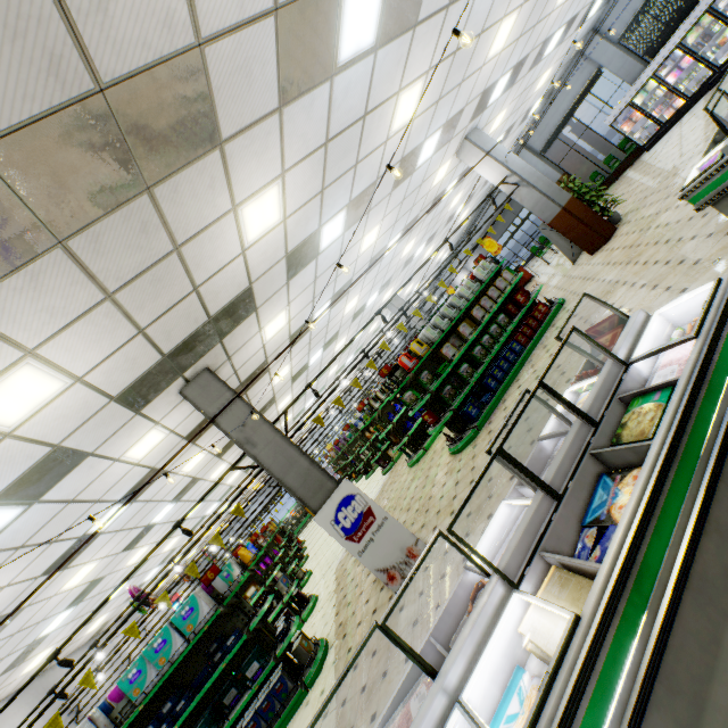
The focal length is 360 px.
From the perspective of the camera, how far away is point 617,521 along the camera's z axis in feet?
6.41

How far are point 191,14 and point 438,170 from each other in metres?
9.09

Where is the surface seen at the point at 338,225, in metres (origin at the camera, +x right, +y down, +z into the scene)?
(-0.53, -2.85, 7.51)

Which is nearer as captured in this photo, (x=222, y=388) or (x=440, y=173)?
(x=222, y=388)

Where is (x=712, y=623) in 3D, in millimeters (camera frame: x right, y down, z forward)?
(1632, 1217, 1704)

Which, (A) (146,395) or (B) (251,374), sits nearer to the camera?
(A) (146,395)

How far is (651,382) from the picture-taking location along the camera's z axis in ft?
8.38

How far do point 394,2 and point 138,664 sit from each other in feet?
32.8

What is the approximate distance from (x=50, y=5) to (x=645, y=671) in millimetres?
4534

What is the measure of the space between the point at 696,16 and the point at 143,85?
18553 mm

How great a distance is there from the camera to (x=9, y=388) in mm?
3670

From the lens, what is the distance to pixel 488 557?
271 cm

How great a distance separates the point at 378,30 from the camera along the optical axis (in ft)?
14.9

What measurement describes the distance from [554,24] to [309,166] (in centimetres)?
1035

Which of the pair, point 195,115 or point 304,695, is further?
point 304,695

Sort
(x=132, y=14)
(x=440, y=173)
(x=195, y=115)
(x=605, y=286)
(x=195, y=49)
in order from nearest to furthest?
(x=132, y=14) → (x=195, y=49) → (x=195, y=115) → (x=605, y=286) → (x=440, y=173)

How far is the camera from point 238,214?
15.5 ft

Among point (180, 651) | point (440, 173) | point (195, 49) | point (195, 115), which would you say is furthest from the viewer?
point (440, 173)

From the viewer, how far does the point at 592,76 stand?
51.6 ft

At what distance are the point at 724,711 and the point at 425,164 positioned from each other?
10237 mm

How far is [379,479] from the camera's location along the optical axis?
15.1 m

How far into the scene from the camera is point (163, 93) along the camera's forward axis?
9.73 feet

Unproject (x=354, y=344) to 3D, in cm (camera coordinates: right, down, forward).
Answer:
(-52, -106, 1944)
